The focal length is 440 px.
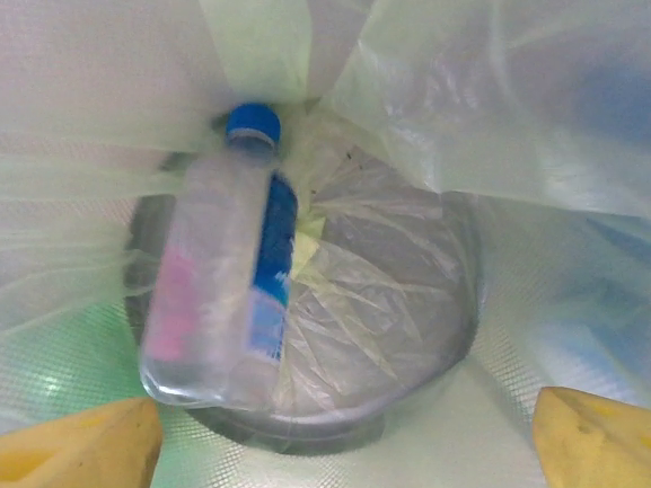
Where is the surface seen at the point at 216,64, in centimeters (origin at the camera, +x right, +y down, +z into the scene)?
(-4.8, -7.9, 19.3)

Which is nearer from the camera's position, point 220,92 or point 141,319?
point 220,92

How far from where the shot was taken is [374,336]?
0.274 metres

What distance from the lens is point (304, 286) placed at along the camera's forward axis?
27.3 centimetres

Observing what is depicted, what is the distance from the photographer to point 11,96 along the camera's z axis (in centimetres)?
13.7

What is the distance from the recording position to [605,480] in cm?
6.8

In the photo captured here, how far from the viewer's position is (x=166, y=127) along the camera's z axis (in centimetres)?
22.0

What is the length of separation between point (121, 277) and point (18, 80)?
137 millimetres

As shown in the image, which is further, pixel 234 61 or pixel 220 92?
pixel 220 92

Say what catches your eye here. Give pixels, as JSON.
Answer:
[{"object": "lined bin", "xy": [481, 83]}, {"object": "blurred blue-capped bottle", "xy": [216, 275]}]

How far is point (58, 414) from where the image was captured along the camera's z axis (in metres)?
0.190

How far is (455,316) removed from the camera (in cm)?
27.1

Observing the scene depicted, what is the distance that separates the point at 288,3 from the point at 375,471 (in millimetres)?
267

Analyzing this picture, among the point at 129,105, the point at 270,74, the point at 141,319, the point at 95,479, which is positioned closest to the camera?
the point at 95,479

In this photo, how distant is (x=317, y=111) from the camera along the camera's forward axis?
26.5 centimetres

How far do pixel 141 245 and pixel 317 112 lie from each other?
0.429ft

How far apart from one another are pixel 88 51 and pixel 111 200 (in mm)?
90

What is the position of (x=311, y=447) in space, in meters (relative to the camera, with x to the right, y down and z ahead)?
(-0.009, 0.130, 0.280)
